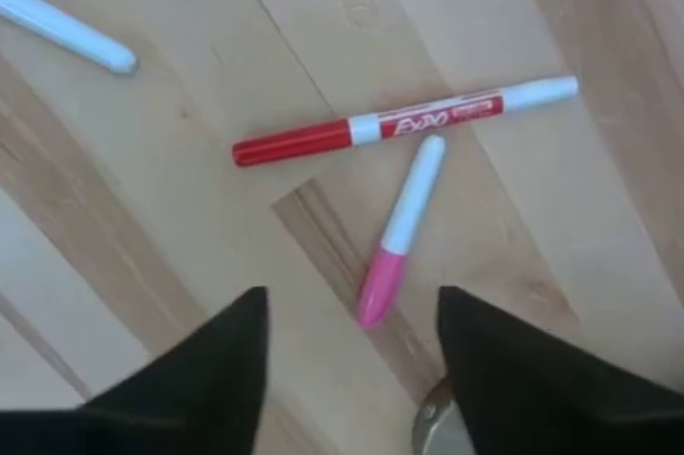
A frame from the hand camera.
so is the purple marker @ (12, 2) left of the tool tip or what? yes
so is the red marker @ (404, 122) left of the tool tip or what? no
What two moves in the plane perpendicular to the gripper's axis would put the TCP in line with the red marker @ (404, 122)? 2.7cm right and 2.3cm up
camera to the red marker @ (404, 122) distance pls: 19.1cm
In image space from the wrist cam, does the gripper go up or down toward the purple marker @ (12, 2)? up
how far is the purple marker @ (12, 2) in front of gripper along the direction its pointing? 9.8cm
